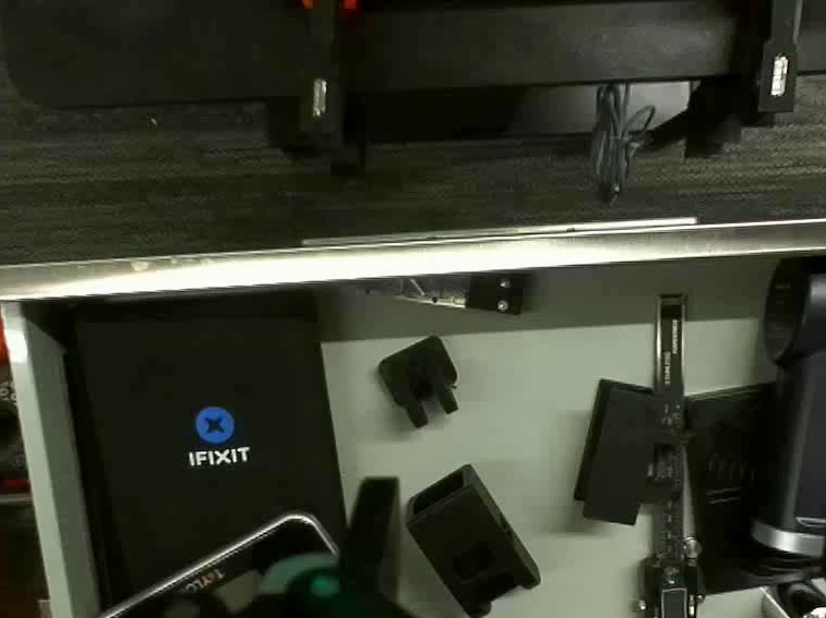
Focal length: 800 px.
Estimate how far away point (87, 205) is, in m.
1.255
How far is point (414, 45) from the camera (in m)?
0.440
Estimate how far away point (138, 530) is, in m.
0.452
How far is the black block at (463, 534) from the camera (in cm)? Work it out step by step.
True size ≈ 7.4 cm
Edges: (432, 486), (502, 594)
Size in the image = sqrt((502 - 432)^2 + (594 - 486)^2) = 129 px
Depth = focal length * true size / size in the image = 800 * 7.4 / 129 = 45.9 cm
